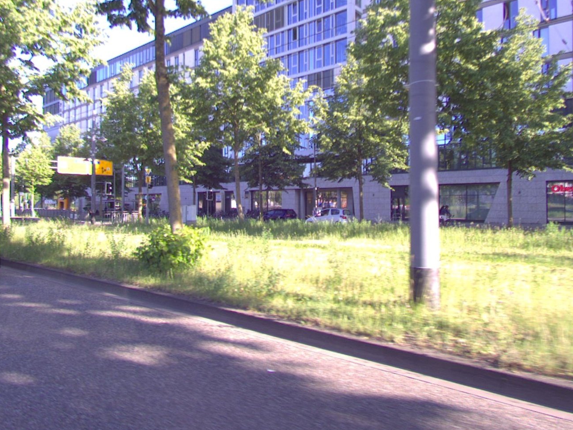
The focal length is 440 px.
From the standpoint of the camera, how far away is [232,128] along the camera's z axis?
26.3 metres

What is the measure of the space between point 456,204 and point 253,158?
19281 millimetres

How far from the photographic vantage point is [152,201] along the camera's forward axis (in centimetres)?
6745

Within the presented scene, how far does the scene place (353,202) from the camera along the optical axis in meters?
48.0

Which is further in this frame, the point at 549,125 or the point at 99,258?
the point at 549,125

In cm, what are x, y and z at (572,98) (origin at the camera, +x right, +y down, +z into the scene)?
(898, -356, 1381)

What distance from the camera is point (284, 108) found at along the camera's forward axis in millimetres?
23552

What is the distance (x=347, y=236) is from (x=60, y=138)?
59.1m

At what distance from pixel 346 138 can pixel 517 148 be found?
11350 millimetres

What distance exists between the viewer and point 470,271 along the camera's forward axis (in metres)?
8.65

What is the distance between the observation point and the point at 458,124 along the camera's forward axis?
54.0 feet

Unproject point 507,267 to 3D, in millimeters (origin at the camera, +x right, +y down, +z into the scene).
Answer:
(3227, 743, 6542)

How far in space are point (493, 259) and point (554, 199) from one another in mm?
31196

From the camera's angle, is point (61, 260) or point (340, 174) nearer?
point (61, 260)

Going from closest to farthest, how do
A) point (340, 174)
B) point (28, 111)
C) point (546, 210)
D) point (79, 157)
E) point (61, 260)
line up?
point (61, 260) < point (28, 111) < point (340, 174) < point (546, 210) < point (79, 157)

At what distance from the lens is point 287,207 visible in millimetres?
54650

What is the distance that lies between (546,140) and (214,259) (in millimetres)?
22970

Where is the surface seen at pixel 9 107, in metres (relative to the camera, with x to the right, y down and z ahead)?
(-8.74, -3.29, 13.73)

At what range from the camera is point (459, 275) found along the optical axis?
833 centimetres

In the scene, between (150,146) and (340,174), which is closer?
(150,146)

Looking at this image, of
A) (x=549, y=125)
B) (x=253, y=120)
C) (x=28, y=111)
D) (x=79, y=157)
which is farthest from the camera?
(x=79, y=157)

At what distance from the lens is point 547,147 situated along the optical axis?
2477 cm

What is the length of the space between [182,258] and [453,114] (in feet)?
39.8
